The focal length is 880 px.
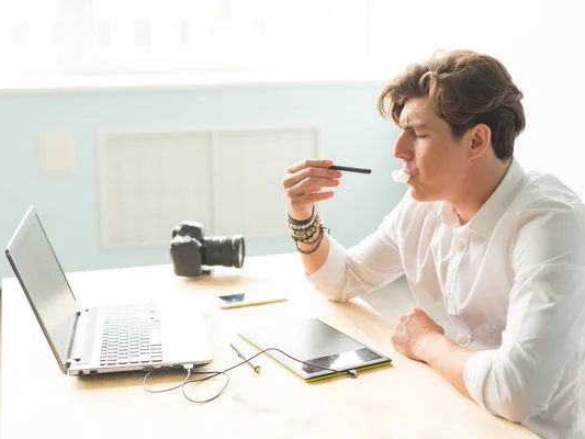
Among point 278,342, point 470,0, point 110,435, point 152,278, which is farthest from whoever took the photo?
point 470,0

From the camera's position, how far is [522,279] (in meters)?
1.48

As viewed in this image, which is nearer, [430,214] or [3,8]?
[430,214]

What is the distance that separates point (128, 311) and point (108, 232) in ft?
7.16

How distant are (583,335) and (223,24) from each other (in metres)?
3.02

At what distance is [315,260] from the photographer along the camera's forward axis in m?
1.93

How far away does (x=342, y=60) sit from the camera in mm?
4415

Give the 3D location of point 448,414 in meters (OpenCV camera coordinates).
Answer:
(0.24, 0.30, 1.37)

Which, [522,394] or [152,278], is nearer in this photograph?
[522,394]

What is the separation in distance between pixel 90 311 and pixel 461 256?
76cm

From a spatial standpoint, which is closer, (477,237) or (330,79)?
(477,237)

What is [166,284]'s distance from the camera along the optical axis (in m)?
2.04

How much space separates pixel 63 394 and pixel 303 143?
2.76m

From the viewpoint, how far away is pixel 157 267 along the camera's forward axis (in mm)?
2176

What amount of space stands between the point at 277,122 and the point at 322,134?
224mm

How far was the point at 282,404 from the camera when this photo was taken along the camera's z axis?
1402 millimetres

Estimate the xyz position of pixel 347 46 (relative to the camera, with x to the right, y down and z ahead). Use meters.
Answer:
(0.28, -0.87, 4.42)

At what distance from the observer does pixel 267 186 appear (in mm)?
4082

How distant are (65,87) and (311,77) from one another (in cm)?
114

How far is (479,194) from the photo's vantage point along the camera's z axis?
5.48ft

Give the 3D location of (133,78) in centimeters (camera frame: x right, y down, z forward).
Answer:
(-73, -65, 401)

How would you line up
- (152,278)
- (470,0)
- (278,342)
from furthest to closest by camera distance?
(470,0)
(152,278)
(278,342)

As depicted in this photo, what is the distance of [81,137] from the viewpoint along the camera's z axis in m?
3.82
